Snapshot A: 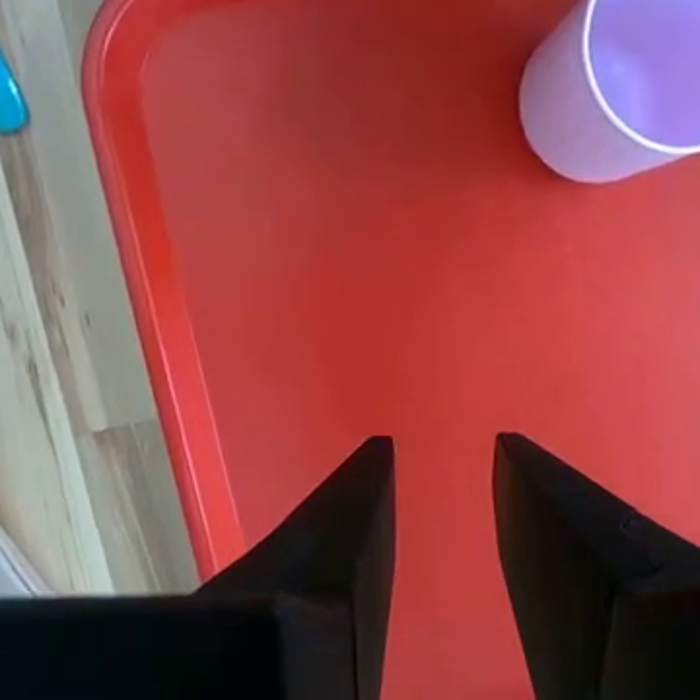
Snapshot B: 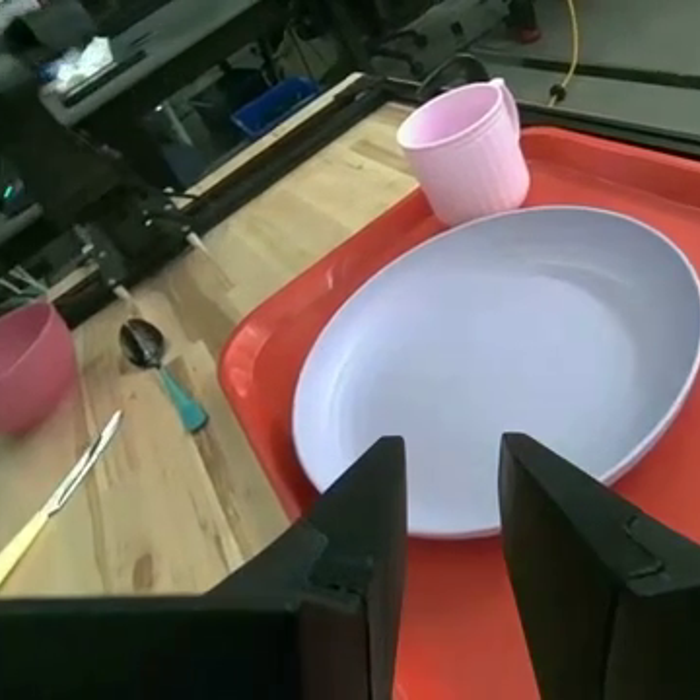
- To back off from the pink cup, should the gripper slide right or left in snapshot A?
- Left.
